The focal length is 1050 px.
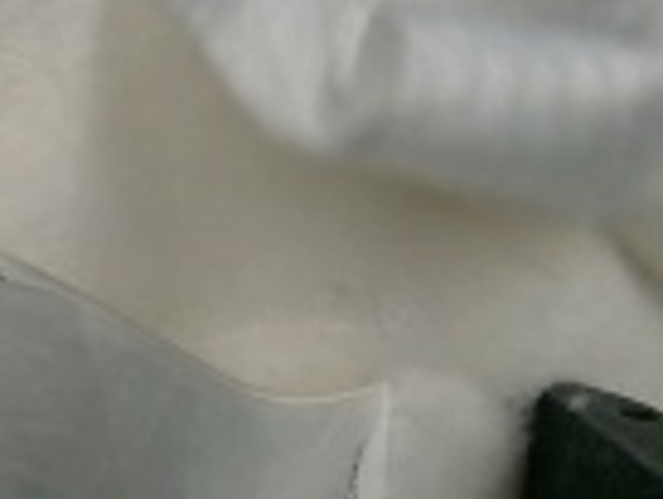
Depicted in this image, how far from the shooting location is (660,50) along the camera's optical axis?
8.7 centimetres

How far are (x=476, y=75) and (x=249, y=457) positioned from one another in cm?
3.4

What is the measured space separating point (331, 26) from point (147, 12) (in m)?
0.017

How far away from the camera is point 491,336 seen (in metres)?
0.095

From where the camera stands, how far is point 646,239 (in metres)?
0.098

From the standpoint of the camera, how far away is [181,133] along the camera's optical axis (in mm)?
90

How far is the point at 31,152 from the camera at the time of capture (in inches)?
3.40

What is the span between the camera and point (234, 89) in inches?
3.34

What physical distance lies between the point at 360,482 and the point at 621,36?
4.0 cm

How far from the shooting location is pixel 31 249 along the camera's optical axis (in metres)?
0.083

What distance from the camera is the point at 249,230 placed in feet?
0.295

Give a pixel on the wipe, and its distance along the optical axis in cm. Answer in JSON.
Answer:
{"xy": [602, 65], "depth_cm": 8.6}

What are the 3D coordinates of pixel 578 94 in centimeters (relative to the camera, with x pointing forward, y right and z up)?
(8.5, 1.8, 1.1)

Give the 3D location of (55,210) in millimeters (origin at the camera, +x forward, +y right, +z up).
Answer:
(85, -23, 3)
